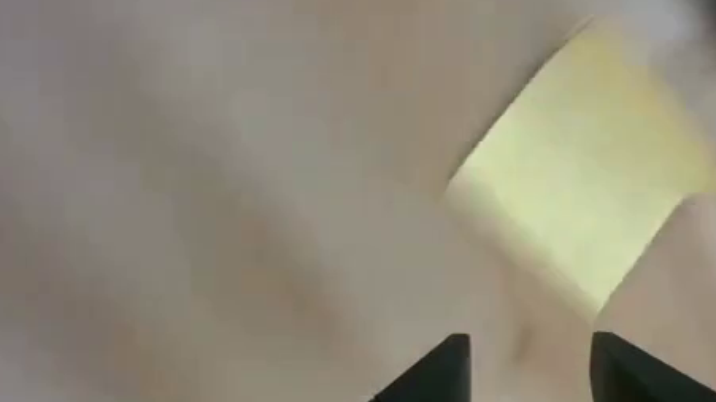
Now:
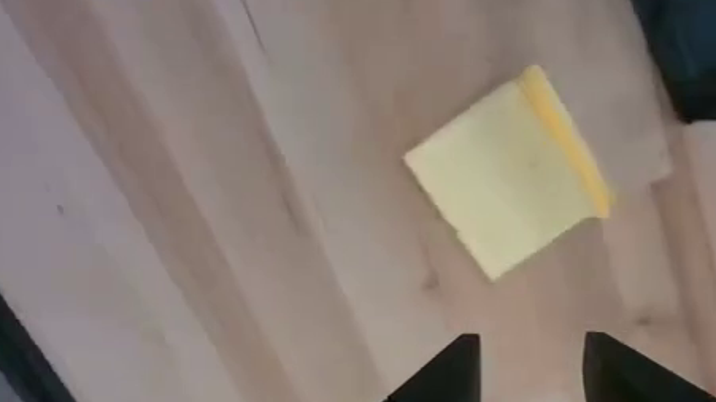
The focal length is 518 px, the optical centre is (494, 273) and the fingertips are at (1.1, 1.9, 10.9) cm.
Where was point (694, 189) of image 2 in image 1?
out of view
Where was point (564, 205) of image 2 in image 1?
[658, 189]
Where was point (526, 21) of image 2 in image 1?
out of view
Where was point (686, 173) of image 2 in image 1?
out of view
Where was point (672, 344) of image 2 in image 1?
out of view
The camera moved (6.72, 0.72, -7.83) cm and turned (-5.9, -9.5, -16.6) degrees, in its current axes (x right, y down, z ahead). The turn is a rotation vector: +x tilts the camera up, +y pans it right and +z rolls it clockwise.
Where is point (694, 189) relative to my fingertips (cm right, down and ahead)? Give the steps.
In image 1: out of view, so can't triangulate
Depth: about 27.2 cm
Right of the camera = (x - centre x) * depth / focal length = (694 - 494) * 27.2 / 518 = 10.5 cm
Down from the camera = (y - centre y) * depth / focal length = (189 - 273) * 27.2 / 518 = -4.4 cm
Offset = (right, down, depth) - fingertips = (10.5, -4.4, 27.2) - (1.1, 1.9, 10.9) = (9.4, -6.3, 16.3) cm
Between the fingers? no
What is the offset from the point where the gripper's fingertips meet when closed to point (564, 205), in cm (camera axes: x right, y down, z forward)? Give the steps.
In image 1: (658, 189)
Lens distortion: small
Without the rotation = (658, 189) rotated by (5.9, 9.5, 16.6) degrees = (789, 194)
Parallax in x = 789 - 564 = 225 px
Pixels from centre = 789 - 494 = 295 px
Depth = (focal length * move right - pixels from centre * move ahead) / parallax = (518 * 6.72 - 295 * (-7.83)) / 225 = (3480.96 - (-2309.85)) / 225 = 5790.81 / 225 = 25.7 cm
Right of the camera = (x - centre x) * depth / focal length = (564 - 494) * 25.7 / 518 = 3.5 cm
Down from the camera = (y - centre y) * depth / focal length = (205 - 273) * 25.7 / 518 = -3.4 cm
Offset = (right, down, depth) - fingertips = (3.5, -3.4, 25.7) - (1.1, 1.9, 10.9) = (2.4, -5.3, 14.8) cm
Between the fingers? no
